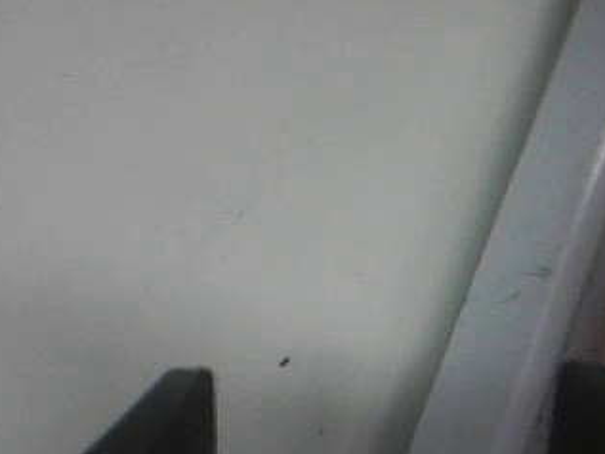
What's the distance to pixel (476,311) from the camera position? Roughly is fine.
Pixel (476,311) sits about 21 cm away.
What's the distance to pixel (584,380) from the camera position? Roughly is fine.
Pixel (584,380) sits about 11 cm away.
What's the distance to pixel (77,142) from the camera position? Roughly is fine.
Pixel (77,142) sits about 20 cm away.
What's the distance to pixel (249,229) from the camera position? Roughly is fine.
Pixel (249,229) sits about 22 cm away.
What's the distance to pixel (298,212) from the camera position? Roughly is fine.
Pixel (298,212) sits about 22 cm away.
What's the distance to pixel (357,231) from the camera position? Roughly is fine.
Pixel (357,231) sits about 22 cm away.
